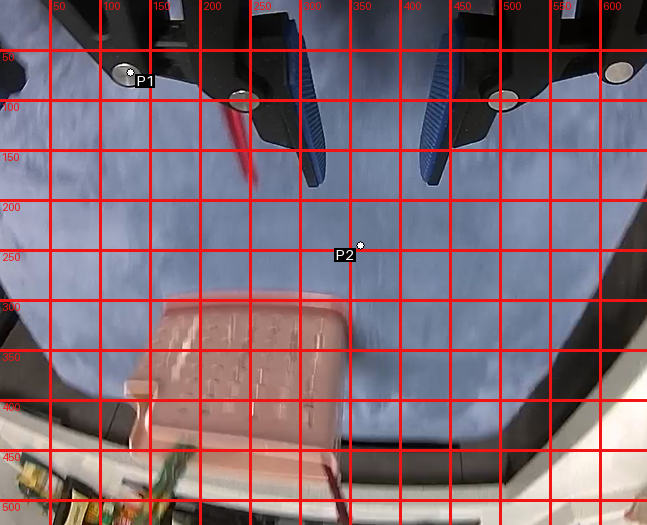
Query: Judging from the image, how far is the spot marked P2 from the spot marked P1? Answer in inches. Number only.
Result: 9.8
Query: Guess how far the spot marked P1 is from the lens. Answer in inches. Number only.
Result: 2.8
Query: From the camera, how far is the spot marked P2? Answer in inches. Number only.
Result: 12.1
